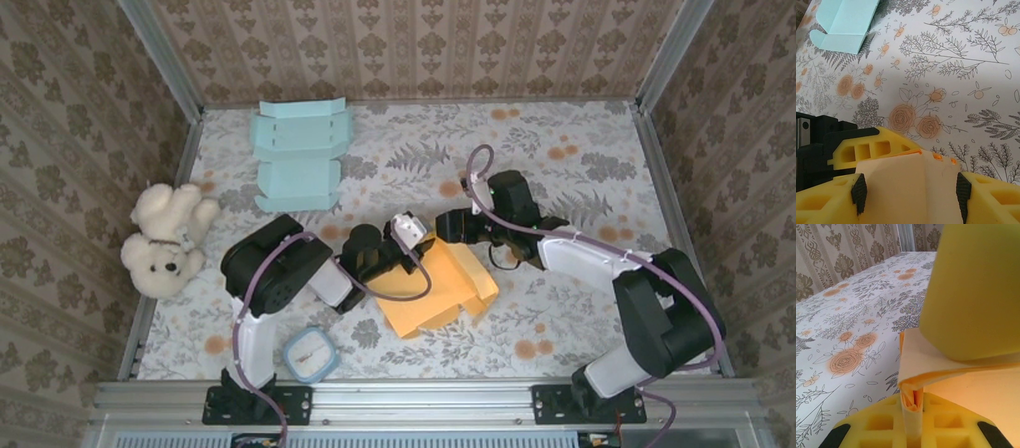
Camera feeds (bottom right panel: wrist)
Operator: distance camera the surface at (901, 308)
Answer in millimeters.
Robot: About 315 millimeters.
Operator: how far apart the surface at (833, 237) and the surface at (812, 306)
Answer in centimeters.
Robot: About 21.9 centimeters.
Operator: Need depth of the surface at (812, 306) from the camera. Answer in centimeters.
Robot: About 39.2 centimeters.
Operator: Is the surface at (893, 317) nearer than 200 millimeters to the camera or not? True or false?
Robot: False.
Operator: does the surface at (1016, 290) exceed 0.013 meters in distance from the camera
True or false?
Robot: True.
